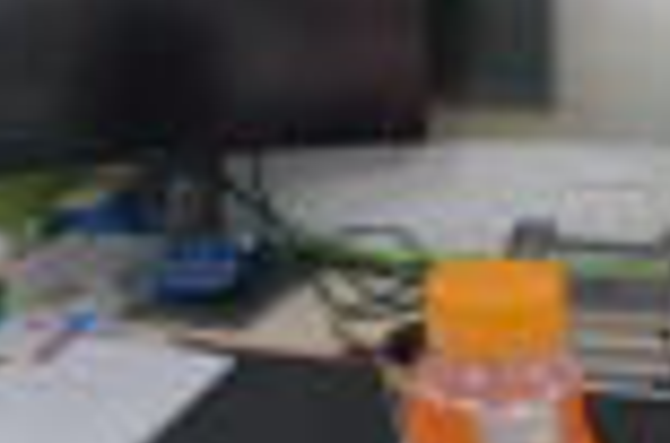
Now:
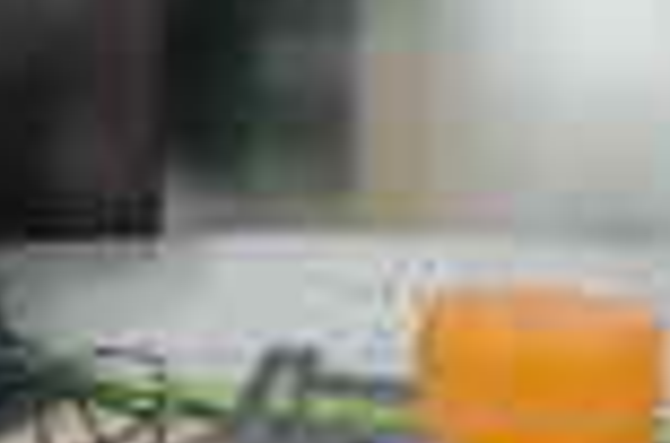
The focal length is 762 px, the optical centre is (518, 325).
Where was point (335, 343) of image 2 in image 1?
[560, 218]
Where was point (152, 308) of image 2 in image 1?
[404, 195]
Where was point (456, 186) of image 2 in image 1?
[640, 110]
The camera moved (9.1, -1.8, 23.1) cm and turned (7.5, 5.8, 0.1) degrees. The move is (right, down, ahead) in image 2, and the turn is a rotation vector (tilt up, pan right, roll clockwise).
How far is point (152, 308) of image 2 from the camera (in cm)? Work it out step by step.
Match in image 1: (404, 195)
Lens distortion: too large to triangulate
Estimated depth ≈ 55.8 cm
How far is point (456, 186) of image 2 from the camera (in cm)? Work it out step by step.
Match in image 1: (640, 110)
Lens distortion: too large to triangulate
Estimated depth ≈ 53.9 cm
